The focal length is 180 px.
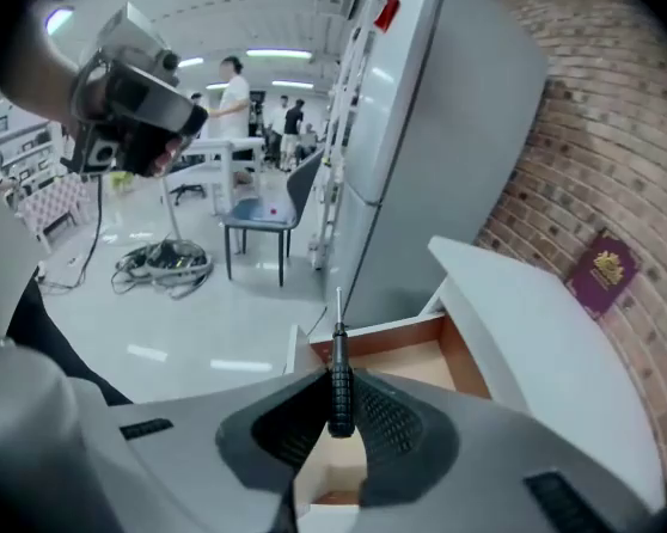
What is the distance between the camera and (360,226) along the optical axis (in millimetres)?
586

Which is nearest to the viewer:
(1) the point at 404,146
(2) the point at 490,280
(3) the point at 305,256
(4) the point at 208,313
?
(2) the point at 490,280

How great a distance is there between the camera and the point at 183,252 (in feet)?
3.53

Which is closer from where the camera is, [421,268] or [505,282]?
[505,282]

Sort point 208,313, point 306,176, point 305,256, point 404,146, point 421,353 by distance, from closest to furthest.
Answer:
point 421,353 → point 404,146 → point 306,176 → point 208,313 → point 305,256

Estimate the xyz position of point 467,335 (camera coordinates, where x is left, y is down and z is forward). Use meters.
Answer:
(-0.192, 0.096, 0.209)

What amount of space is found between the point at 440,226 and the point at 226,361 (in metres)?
1.07

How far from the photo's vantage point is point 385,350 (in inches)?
14.71

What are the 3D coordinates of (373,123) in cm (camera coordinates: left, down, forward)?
(-11.9, -45.2, 48.4)

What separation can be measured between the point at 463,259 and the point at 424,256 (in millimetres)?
484

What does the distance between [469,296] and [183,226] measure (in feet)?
6.73

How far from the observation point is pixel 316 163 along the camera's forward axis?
2.283 ft

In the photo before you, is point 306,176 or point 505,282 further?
point 306,176

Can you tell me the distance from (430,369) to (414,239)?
17.83 inches

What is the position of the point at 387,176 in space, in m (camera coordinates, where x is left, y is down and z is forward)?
(-0.154, -0.264, 0.485)

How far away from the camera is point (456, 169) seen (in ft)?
1.53

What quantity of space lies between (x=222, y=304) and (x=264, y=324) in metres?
0.29

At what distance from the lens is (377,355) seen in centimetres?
37.4

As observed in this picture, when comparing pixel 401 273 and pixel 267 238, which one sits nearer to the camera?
pixel 401 273

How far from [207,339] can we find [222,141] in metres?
1.03

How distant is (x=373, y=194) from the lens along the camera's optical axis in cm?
51.1

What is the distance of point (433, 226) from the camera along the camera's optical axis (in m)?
0.60

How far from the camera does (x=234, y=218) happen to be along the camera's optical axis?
0.86 metres
